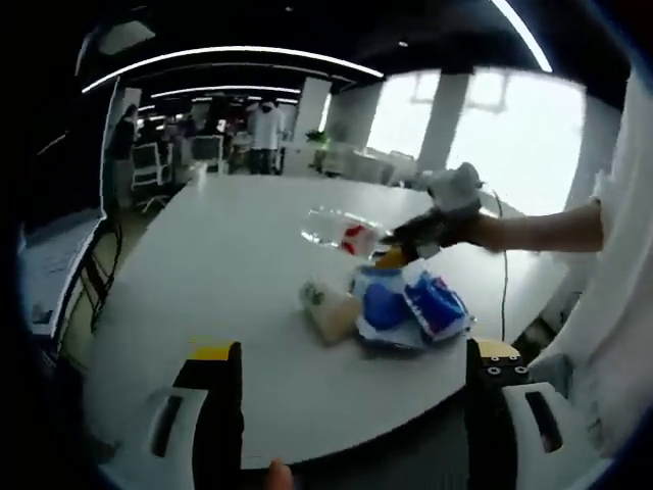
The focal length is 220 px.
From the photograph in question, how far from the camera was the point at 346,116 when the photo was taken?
490.1 cm

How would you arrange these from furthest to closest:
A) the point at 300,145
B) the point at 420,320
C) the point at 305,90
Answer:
the point at 305,90
the point at 300,145
the point at 420,320

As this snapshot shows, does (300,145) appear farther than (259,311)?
Yes

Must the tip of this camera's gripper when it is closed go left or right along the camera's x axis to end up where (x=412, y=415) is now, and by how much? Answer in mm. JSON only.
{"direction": "right", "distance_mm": 86}

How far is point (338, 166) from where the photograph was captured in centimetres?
297.2

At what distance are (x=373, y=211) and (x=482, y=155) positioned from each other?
232.1 cm

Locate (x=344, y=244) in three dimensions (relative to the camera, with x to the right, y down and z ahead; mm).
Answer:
(-6, -11, 315)

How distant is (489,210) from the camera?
2.174 m

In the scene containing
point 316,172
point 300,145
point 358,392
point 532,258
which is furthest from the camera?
point 316,172

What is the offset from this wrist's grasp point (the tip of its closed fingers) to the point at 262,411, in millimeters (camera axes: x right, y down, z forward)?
(-97, 135, 62)

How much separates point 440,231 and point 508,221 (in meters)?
0.111

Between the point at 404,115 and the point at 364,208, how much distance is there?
3.448m

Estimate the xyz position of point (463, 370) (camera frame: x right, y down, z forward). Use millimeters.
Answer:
(191, 195, 283)

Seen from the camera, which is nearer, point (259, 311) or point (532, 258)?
point (259, 311)

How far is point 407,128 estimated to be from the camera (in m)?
3.251

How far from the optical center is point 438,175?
27.7cm

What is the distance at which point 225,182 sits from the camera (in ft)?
2.870

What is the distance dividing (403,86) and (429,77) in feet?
2.180

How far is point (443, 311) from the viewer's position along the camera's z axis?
33.9 centimetres

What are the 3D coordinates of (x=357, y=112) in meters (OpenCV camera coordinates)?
(0.227, -3.373, 4.466)

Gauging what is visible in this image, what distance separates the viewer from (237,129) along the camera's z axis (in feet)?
8.763

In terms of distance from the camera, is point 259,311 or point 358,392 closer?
point 358,392

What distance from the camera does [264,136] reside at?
233.5 centimetres

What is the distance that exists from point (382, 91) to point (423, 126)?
1.650 meters

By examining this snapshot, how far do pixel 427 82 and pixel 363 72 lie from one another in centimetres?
200.2

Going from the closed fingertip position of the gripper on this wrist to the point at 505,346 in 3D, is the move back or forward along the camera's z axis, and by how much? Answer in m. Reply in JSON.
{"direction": "back", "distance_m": 0.039}

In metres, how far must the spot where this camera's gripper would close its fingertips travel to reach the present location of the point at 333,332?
0.185
